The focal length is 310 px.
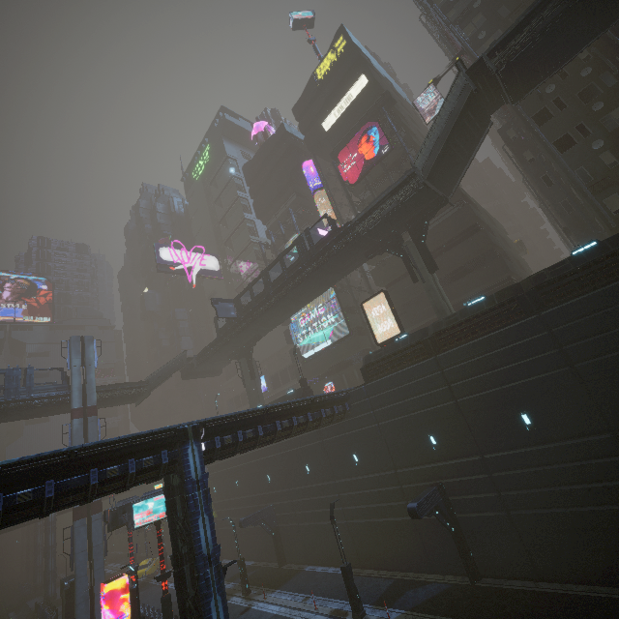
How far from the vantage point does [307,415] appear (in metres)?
20.5

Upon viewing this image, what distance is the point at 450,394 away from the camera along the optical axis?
1884cm

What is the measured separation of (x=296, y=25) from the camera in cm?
4856

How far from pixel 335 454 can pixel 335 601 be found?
28.6 feet

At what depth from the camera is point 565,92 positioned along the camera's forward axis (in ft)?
77.0

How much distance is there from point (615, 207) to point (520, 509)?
20.8 meters

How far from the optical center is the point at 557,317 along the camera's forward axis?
1539 cm

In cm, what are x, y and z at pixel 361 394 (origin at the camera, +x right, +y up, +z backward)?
(391, -639, -2338)

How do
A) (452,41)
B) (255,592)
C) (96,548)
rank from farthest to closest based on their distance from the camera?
(452,41) > (96,548) > (255,592)

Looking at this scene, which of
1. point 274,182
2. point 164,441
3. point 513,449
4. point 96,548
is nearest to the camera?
point 164,441

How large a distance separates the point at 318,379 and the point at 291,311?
12.0 m

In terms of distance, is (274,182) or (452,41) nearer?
(452,41)

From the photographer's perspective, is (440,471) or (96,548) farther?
(96,548)

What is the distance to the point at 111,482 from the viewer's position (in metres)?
12.7

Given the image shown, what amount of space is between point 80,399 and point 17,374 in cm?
613

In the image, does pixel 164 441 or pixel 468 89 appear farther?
pixel 468 89

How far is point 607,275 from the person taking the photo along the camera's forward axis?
48.2 ft

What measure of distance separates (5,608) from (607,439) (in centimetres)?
8106

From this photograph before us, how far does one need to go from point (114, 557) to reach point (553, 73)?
3534 inches

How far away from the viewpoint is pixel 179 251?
64062 mm

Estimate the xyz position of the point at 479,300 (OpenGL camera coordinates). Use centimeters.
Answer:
(1087, 59, -1981)

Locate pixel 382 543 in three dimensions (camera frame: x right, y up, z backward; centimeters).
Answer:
(513, -1641, -2175)

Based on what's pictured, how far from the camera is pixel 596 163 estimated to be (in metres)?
22.0
